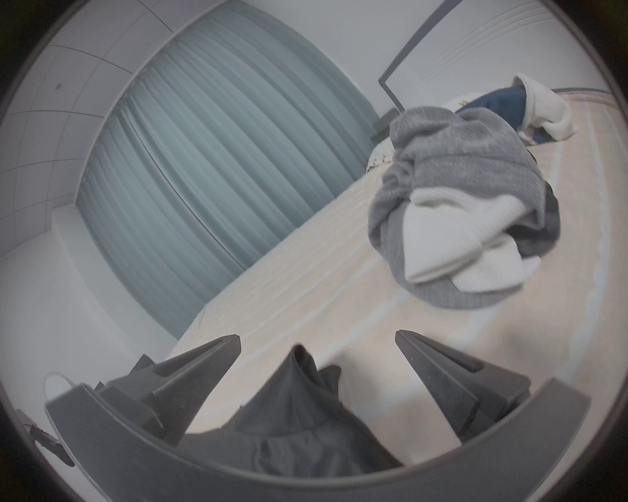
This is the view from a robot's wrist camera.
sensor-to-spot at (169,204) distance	4.0 feet
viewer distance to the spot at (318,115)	3.6 feet
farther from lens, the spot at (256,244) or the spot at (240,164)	the spot at (256,244)
